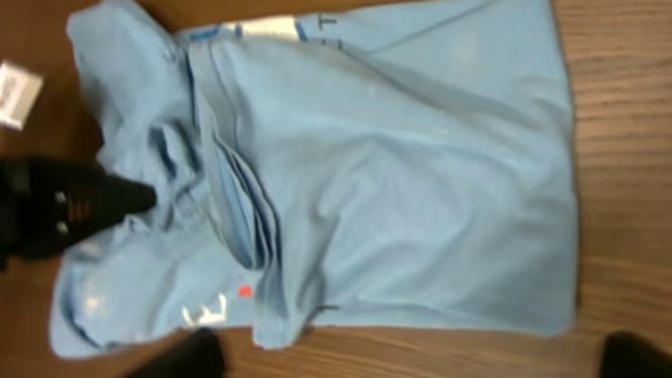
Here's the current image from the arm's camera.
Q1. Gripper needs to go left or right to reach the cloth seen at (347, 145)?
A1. Going by the photo, left.

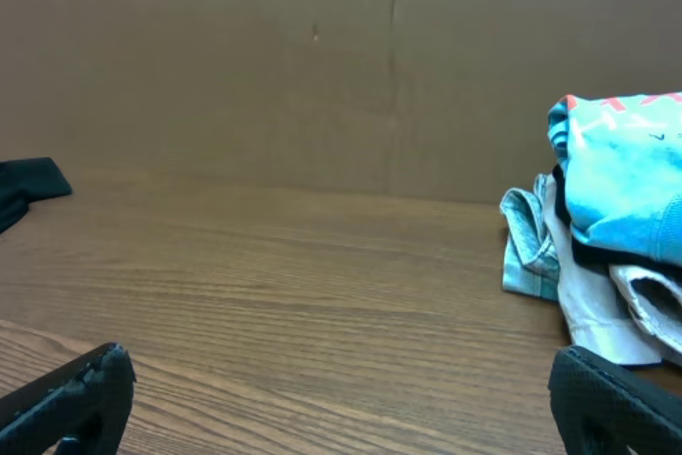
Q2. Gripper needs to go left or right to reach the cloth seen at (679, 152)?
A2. Going by the photo, right.

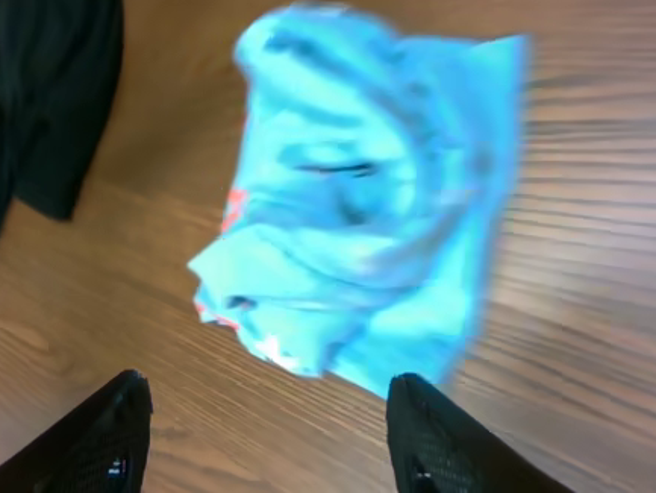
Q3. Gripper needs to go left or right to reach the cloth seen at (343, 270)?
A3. Going by the photo, right.

